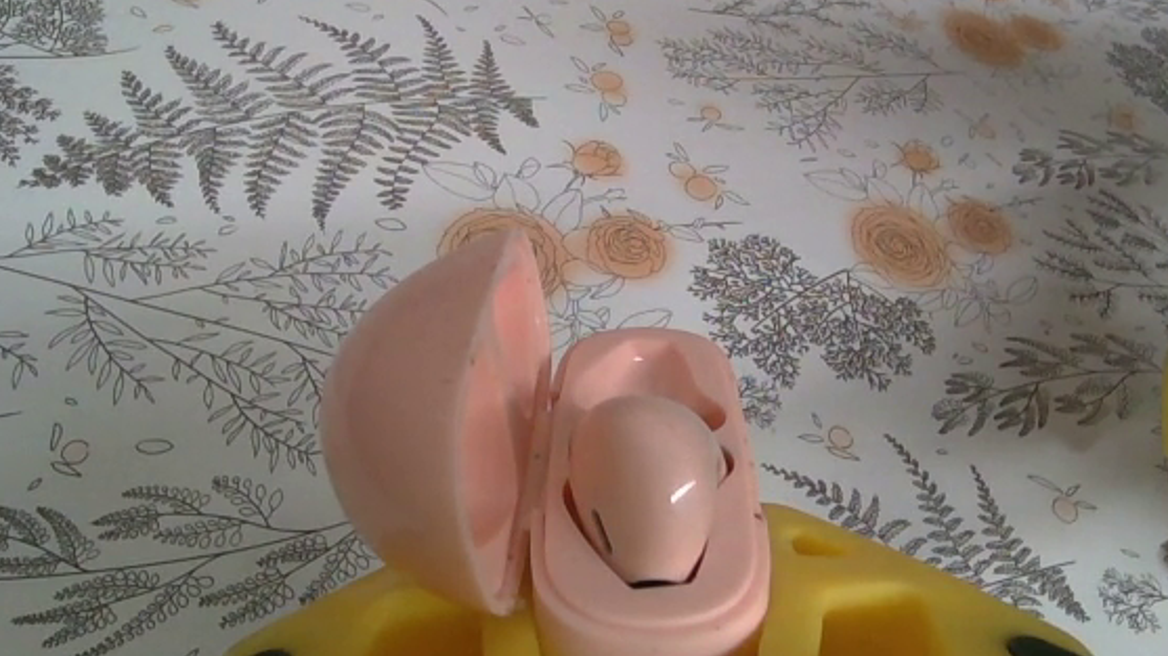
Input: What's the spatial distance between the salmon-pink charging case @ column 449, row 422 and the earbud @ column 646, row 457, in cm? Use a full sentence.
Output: The direct distance between the salmon-pink charging case @ column 449, row 422 and the earbud @ column 646, row 457 works out to 1.6 centimetres.
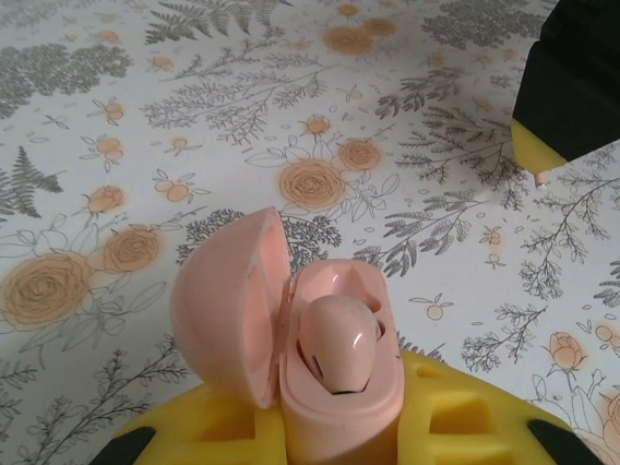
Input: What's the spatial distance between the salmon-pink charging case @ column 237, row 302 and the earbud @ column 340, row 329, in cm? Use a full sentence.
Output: The direct distance between the salmon-pink charging case @ column 237, row 302 and the earbud @ column 340, row 329 works out to 1.6 centimetres.
